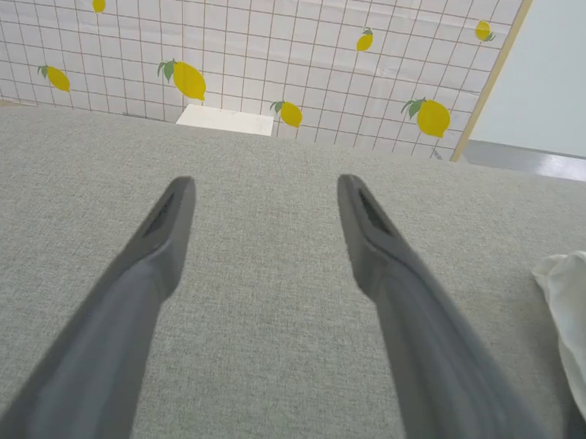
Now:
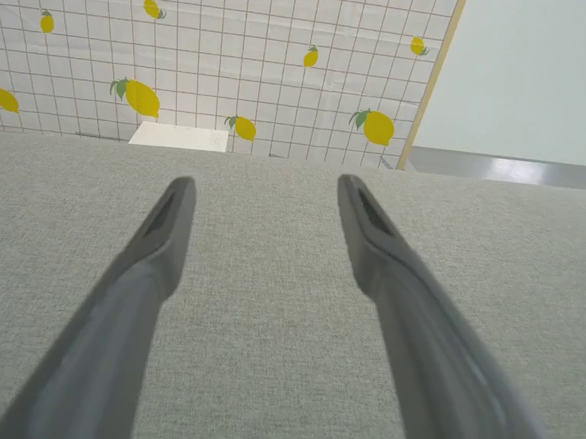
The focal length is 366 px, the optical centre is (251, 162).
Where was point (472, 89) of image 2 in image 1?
[538, 79]
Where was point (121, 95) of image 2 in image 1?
[168, 76]
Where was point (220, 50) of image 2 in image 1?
[269, 32]
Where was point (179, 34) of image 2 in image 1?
[228, 15]
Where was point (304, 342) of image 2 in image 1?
[378, 348]
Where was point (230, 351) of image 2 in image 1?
[298, 351]
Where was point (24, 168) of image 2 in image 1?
[80, 145]
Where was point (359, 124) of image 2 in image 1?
[412, 114]
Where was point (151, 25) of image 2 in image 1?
[201, 6]
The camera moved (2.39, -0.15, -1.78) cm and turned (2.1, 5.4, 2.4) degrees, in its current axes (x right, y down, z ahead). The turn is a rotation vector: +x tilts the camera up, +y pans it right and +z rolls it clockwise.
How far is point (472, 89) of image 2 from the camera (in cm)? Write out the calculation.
In image 1: (538, 79)
Lens distortion: too large to triangulate
Estimated depth ~ 106.5 cm
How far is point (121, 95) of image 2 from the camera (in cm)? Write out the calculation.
In image 1: (168, 76)
Lens distortion: small
Corrected for the turn = (168, 76) rotated by (-2.1, -5.4, -2.4) degrees = (128, 92)
Parallax in x = 128 - 121 = 7 px, too small to triangulate
Estimated depth ~ 90.3 cm
